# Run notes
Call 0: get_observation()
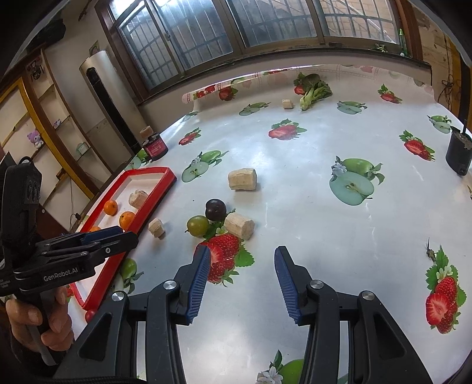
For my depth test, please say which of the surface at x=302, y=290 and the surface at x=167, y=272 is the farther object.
the surface at x=167, y=272
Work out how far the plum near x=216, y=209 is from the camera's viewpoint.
around 8.6 in
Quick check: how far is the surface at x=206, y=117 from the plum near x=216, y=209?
around 17.3 in
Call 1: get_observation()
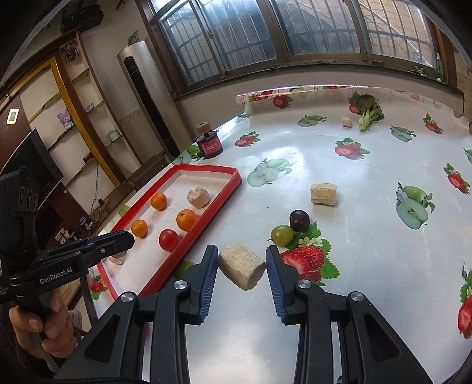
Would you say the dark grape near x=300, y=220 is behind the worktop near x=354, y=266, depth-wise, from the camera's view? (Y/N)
Y
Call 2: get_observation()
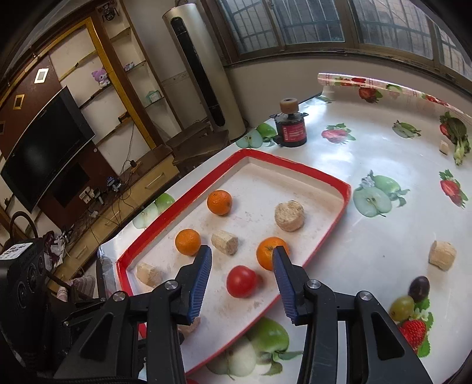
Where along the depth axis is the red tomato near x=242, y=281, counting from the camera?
around 6.5 in
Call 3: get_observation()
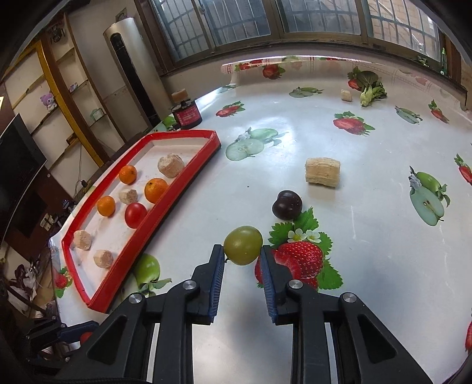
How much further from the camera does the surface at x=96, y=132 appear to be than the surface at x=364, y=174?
around 48.2 in
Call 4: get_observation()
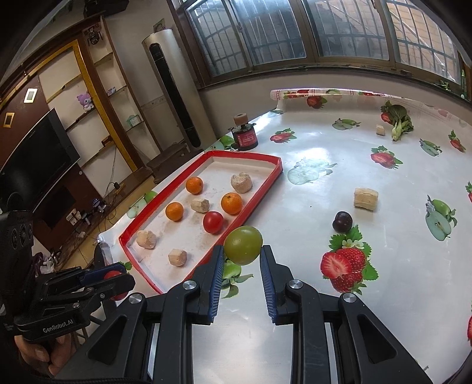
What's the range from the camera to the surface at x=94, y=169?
around 60.1 in
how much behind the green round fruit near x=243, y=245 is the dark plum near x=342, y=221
around 3.4 in
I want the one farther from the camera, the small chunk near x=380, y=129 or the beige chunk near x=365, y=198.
the small chunk
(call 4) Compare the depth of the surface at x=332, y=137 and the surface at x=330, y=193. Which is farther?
the surface at x=332, y=137
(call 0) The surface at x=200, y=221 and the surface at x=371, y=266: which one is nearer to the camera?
the surface at x=371, y=266
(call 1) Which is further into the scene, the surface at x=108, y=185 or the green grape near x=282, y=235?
the surface at x=108, y=185
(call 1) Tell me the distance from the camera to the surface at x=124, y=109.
around 64.2 in
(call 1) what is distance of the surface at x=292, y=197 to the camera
around 10.6 in
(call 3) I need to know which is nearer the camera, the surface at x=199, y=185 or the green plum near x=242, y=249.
the green plum near x=242, y=249
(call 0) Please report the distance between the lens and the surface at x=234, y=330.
around 5.4 in
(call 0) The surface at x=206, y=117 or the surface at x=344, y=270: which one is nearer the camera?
the surface at x=344, y=270
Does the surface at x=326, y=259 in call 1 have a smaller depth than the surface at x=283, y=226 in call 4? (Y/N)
Y
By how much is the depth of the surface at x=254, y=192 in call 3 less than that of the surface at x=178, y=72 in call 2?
55.0 in
